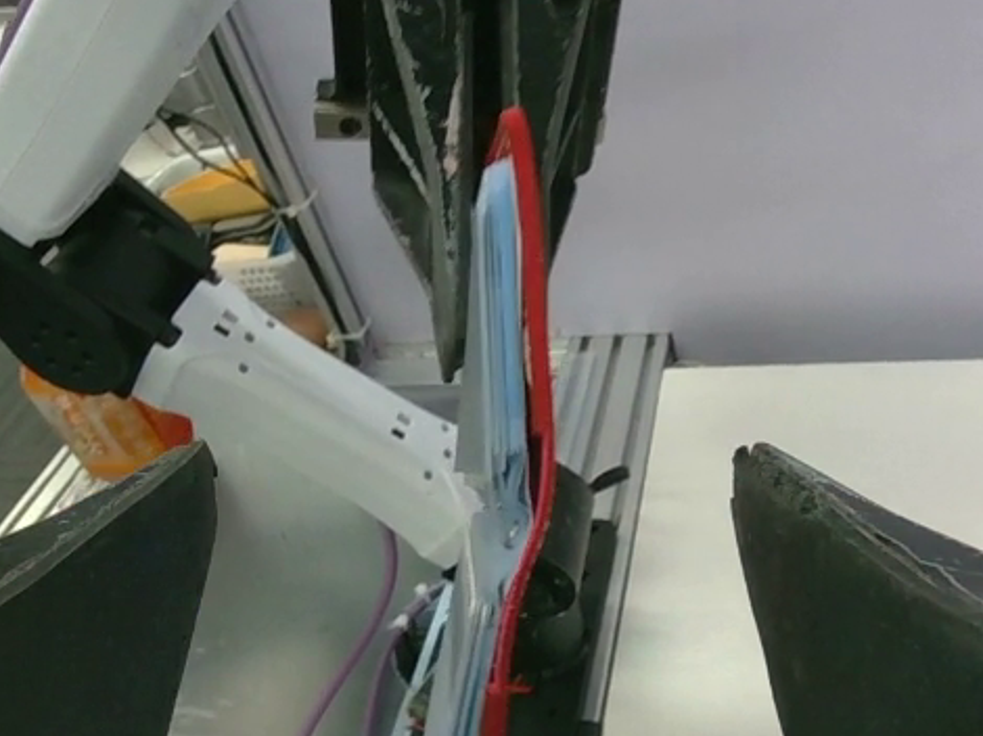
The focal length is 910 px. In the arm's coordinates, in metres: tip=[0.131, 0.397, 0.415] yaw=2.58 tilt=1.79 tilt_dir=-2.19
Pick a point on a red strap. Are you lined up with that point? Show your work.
Red strap: pixel (513, 145)
Going straight down, the gripper lands at: (496, 530)
Gap right in the image ≈ 0.016 m
Gap up in the image ≈ 0.042 m
Image right, in the arm's axes = (cos(yaw), sin(yaw)) = (cos(2.58), sin(2.58)) = (-0.846, 0.533)
Image up, in the arm's axes = (-sin(yaw), cos(yaw)) = (-0.533, -0.846)
Move = gap right × image right + gap up × image up = 0.016 × (-0.846, 0.533) + 0.042 × (-0.533, -0.846) = (-0.036, -0.027) m
Target = tip + move = (0.131, 0.397) + (-0.036, -0.027) = (0.095, 0.370) m
Length of the move = √((-0.036)² + (-0.027)²) = 0.045 m
Lined up (within 0.02 m)? 0.045 ≥ 0.02, so no
